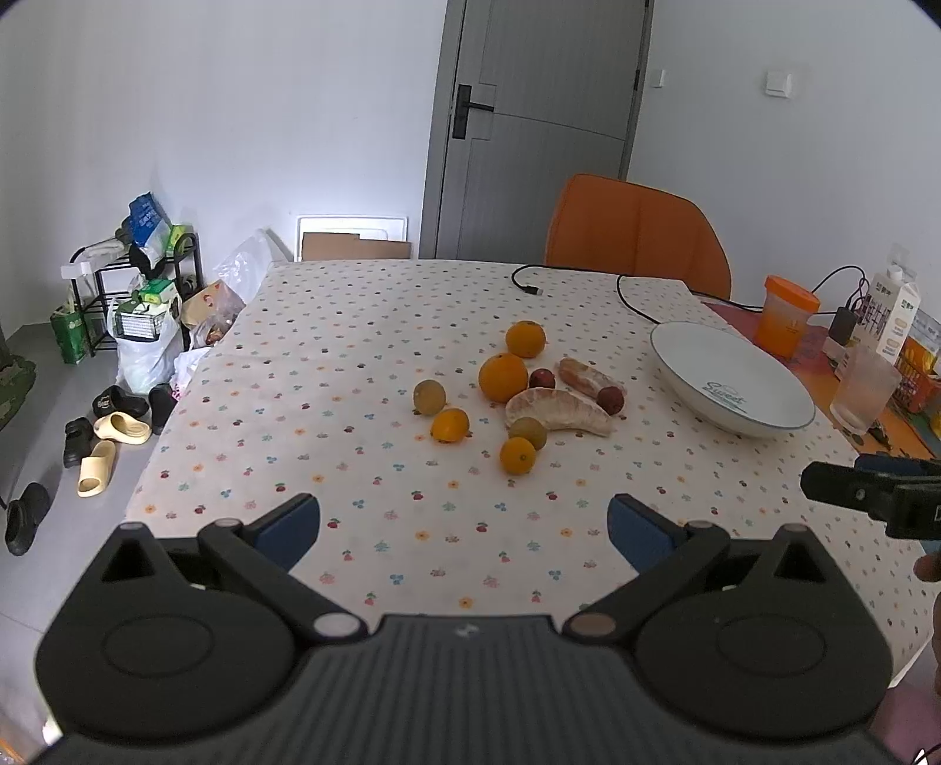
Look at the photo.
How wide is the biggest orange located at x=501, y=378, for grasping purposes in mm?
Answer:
About 42 mm.
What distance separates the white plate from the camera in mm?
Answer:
About 451 mm.
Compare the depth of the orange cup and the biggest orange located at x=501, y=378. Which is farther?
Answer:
The orange cup.
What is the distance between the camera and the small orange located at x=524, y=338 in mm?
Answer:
About 423 mm.
